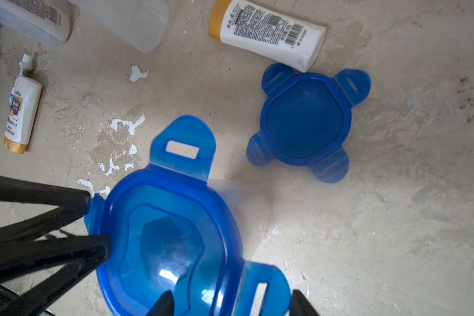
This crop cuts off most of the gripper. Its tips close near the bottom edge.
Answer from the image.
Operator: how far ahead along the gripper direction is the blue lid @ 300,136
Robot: 0.146m
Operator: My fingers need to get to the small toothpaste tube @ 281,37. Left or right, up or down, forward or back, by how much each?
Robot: right by 0.047m / up by 0.115m / forward by 0.169m
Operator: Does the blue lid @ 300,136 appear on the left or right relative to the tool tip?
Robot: right
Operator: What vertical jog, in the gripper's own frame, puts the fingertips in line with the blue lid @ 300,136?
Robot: up by 0.034m
